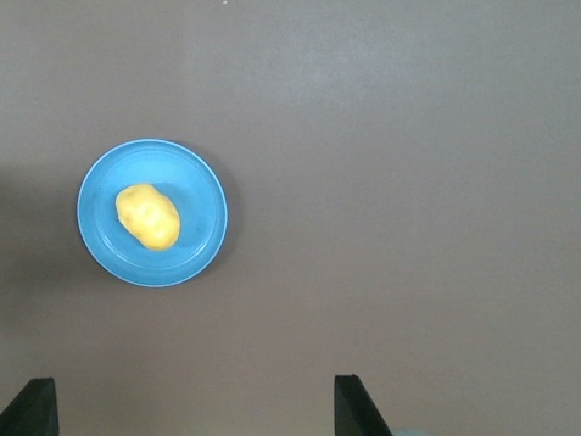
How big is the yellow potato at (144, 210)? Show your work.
Physical size ≈ 9.0 cm
Edges: (124, 190), (175, 242)
Size in pixels = sqrt((175 - 124)^2 + (242 - 190)^2) = 73 px
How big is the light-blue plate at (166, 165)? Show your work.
Physical size ≈ 19.6 cm
Edges: (78, 213), (227, 213)
Size in pixels = 227 - 78 = 149 px
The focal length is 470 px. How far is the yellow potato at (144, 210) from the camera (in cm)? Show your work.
Distance = focal length * physical size / size in pixels = 470 * 9.0 / 73 = 57.9 cm
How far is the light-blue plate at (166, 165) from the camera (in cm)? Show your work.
Distance = focal length * physical size / size in pixels = 470 * 19.6 / 149 = 61.8 cm
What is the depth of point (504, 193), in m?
0.610
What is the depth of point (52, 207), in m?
0.640
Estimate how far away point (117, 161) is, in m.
0.613
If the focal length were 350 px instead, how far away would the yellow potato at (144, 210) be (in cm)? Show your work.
Distance = focal length * physical size / size in pixels = 350 * 9.0 / 73 = 43.2 cm
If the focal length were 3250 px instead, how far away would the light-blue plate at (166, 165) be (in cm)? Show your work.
Distance = focal length * physical size / size in pixels = 3250 * 19.6 / 149 = 427.5 cm
